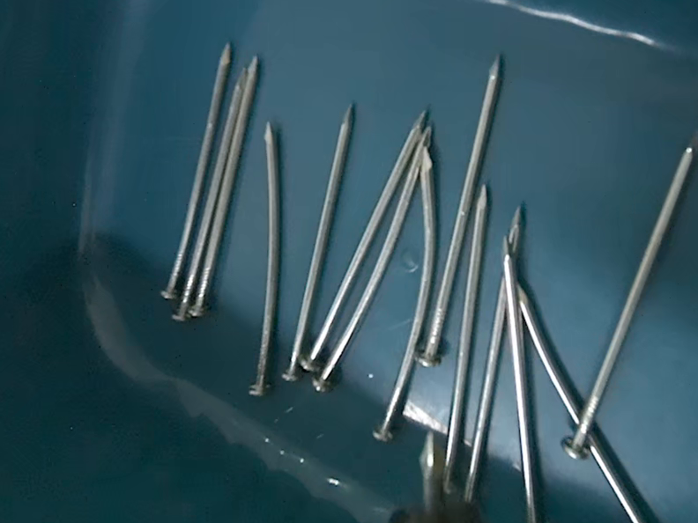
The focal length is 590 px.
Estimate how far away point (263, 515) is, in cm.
15.9
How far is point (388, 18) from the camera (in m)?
0.152
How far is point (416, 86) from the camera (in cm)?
15.1
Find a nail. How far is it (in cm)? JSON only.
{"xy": [679, 180], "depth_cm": 12.9}
